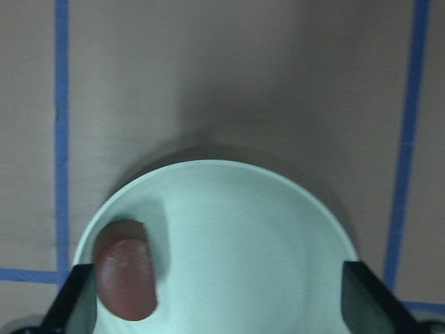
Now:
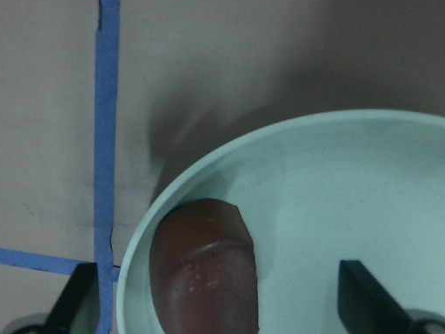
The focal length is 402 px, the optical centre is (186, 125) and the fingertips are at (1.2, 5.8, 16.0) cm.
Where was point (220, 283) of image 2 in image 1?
[128, 264]
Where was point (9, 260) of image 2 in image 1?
out of view
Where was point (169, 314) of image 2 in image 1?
[100, 285]
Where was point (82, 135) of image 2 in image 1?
[46, 185]
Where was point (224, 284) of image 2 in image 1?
[130, 264]
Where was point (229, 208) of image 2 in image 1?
[137, 223]
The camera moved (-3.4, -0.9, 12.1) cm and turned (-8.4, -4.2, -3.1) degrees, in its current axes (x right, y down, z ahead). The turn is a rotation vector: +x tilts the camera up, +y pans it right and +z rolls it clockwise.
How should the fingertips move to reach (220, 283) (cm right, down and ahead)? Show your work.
Match in image 1: (128, 264)
Lens distortion: small
With the camera's turn undone = (128, 264) rotated by (8.4, 4.2, 3.1) degrees = (154, 198)
Shift in y = 198 - 283 = -85 px
Pixels from centre = 198 - 125 = 73 px
Depth = (focal length * move down - pixels from centre * move ahead) / shift = (402 * (-0.9) - 73 * 12.1) / (-85) = (-361.8 - 883.3) / (-85) = -1245.1 / (-85) = 14.6 cm
Right of the camera = (x - centre x) * depth / focal length = (220 - 186) * 14.6 / 402 = 1.2 cm
Down from the camera = (y - centre y) * depth / focal length = (283 - 125) * 14.6 / 402 = 5.7 cm
From the fingertips = (right, down, depth) - fingertips = (1.2, 5.7, 14.6) - (1.2, 5.8, 16.0) = (0.0, -0.1, -1.4) cm
Between the fingers? yes
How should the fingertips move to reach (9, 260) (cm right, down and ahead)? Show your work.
Match in image 1: out of view, so can't triangulate
Depth ~ 21.3 cm
Right of the camera = (x - centre x) * depth / focal length = (9 - 186) * 21.3 / 402 = -9.4 cm
Down from the camera = (y - centre y) * depth / focal length = (260 - 125) * 21.3 / 402 = 7.2 cm
From the fingertips = (right, down, depth) - fingertips = (-9.4, 7.2, 21.3) - (1.2, 5.8, 16.0) = (-10.6, 1.4, 5.3) cm
Between the fingers? no
